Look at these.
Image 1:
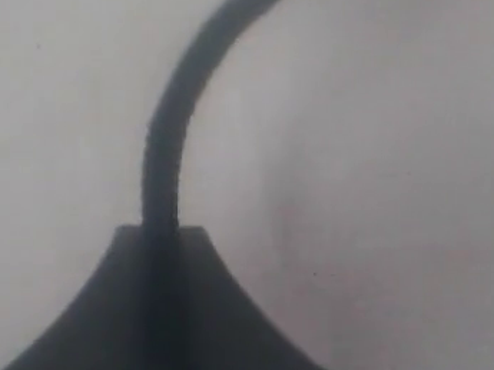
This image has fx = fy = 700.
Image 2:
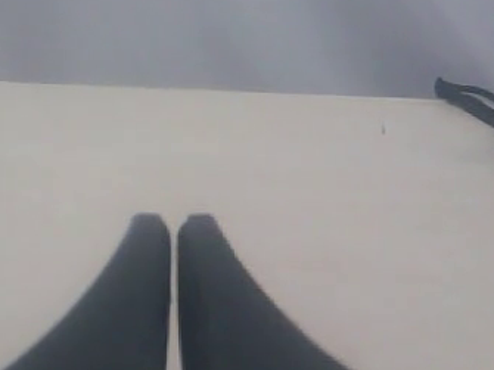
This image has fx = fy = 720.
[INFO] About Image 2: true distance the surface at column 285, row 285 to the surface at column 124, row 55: 60 cm
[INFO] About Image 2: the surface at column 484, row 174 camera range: 62 cm
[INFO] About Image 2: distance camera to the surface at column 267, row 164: 62 cm
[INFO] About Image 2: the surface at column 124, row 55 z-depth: 99 cm
